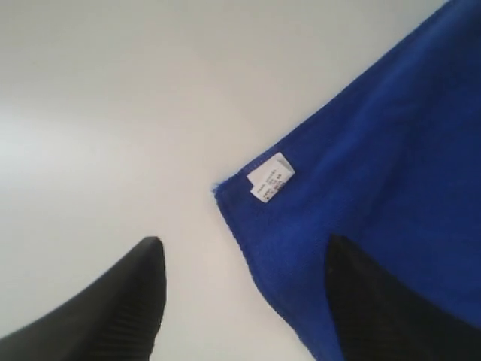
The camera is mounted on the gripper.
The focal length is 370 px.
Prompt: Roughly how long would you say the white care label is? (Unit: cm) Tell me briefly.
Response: Best guess, 3.5 cm.

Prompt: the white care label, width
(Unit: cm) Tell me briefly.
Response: I'd put it at 2.2 cm.

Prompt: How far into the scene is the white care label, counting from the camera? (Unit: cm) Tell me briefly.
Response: It's roughly 26.6 cm from the lens.

